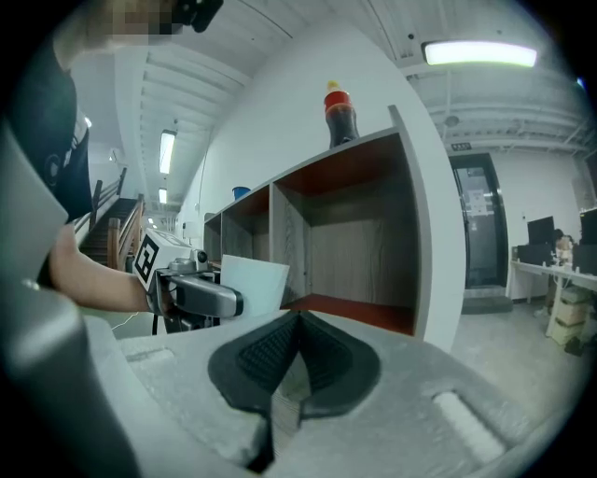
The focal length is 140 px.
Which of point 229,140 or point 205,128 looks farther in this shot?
point 205,128

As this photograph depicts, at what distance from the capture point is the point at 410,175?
132 millimetres

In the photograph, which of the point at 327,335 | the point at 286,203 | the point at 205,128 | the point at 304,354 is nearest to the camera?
the point at 327,335

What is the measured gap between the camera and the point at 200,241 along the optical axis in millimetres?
1313

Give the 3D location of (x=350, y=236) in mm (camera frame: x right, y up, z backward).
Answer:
(113, 6, -307)

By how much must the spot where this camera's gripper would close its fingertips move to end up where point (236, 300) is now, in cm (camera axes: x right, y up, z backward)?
(-4.7, 0.2, 0.0)

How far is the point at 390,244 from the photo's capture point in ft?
0.822

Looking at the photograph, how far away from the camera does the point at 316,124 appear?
0.379 meters

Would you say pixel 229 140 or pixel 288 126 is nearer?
pixel 288 126

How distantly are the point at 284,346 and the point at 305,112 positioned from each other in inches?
24.78

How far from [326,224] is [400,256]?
0.606 feet

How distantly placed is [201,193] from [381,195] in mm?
1798

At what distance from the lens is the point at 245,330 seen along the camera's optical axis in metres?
0.069

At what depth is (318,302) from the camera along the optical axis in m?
0.302

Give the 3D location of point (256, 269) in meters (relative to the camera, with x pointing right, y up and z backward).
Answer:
(-0.040, -0.028, -0.126)

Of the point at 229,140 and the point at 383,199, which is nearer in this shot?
the point at 383,199

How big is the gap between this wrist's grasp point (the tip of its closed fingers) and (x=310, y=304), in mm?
205

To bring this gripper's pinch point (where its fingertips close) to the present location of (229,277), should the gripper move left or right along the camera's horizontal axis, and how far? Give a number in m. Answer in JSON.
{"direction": "left", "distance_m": 0.063}

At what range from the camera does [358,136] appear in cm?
20.4

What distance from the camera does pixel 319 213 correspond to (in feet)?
1.191

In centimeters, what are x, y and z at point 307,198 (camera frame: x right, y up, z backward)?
(1.9, 11.2, -37.7)

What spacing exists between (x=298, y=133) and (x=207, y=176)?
1.342 metres

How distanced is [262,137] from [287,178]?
0.502 m

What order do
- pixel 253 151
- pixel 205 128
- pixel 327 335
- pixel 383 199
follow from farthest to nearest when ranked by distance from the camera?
pixel 205 128 → pixel 253 151 → pixel 383 199 → pixel 327 335

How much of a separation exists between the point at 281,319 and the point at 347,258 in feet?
0.817

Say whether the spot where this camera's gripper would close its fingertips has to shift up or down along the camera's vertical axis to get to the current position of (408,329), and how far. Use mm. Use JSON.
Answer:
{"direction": "down", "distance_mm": 77}

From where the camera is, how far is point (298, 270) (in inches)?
13.20
